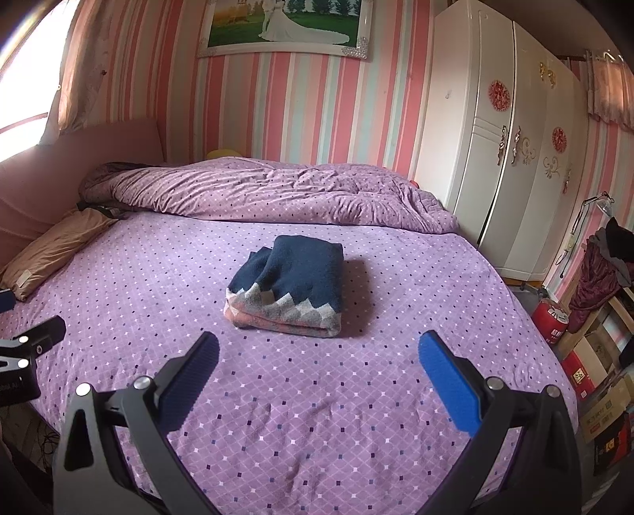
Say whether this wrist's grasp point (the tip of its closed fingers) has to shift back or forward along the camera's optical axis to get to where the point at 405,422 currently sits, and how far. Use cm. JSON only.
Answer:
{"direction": "forward", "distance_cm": 20.9}

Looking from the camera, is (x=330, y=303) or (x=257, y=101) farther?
(x=257, y=101)

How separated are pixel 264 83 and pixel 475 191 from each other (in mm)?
1680

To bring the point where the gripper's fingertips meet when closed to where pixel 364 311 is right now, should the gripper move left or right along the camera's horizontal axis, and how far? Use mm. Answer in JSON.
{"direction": "right", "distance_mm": 120}

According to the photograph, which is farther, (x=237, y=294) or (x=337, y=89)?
(x=337, y=89)

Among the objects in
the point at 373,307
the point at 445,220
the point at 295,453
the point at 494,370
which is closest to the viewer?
the point at 295,453

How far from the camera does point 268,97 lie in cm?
152.2

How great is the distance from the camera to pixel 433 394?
0.385 m

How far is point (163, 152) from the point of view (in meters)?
1.689

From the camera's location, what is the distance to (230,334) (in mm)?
494

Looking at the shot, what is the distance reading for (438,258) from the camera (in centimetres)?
87.2

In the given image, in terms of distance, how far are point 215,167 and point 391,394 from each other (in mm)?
1281

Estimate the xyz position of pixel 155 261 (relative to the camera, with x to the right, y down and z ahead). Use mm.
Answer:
(-548, 3, 695)

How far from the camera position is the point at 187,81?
1.373m

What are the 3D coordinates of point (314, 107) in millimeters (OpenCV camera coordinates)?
(-23, -1144, 1573)

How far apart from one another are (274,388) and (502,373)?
521 mm

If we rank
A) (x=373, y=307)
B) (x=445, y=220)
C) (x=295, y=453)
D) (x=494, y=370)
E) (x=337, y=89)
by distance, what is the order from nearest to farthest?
(x=295, y=453)
(x=494, y=370)
(x=373, y=307)
(x=445, y=220)
(x=337, y=89)

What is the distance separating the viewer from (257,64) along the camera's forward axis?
4.467 ft

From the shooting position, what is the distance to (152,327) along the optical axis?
463 mm

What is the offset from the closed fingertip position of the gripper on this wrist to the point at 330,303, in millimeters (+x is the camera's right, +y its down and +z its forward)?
(28, 58, 408)

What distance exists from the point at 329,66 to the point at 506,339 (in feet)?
6.335

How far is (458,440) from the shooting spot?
0.292 metres

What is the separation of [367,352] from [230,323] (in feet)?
1.023

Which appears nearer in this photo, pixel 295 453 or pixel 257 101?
pixel 295 453

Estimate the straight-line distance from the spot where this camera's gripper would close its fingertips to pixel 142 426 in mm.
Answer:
101

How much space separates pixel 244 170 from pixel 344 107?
39.69 inches

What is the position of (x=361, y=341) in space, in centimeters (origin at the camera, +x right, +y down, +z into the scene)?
(9.7, 18.0, 52.0)
